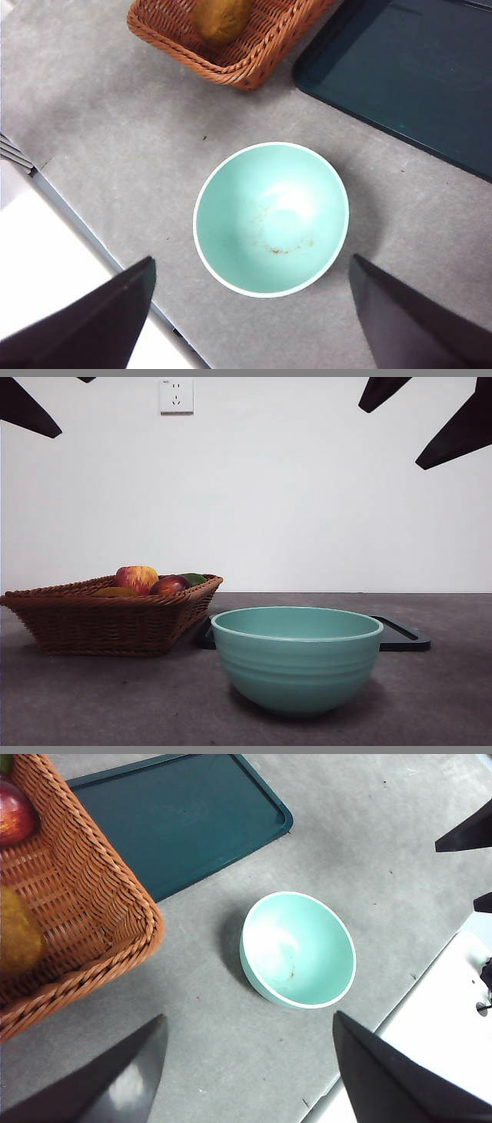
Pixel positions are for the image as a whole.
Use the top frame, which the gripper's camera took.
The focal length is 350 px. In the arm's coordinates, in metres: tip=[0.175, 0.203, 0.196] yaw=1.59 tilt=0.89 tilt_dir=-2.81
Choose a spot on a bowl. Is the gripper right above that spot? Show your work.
Bowl: at (268, 219)
Spot straight below the gripper: (329, 316)
Gap right in the picture ≈ -0.046 m
Gap up in the picture ≈ 0.084 m
Picture right, in the arm's axes = (cos(yaw), sin(yaw)) = (cos(1.59), sin(1.59)) = (-0.019, 1.000)
Picture up, in the arm's axes = (-sin(yaw), cos(yaw)) = (-1.000, -0.019)
Move = gap right * picture right + gap up * picture up = -0.046 * (-0.019, 1.000) + 0.084 * (-1.000, -0.019) = (-0.083, -0.048) m
Goal = tip + move = (0.175, 0.203) + (-0.083, -0.048) = (0.092, 0.155) m
Length of the move = sqrt((-0.083)^2 + (-0.048)^2) = 0.096 m
Lined up (within 0.02 m)? 0.096 >= 0.02, so no
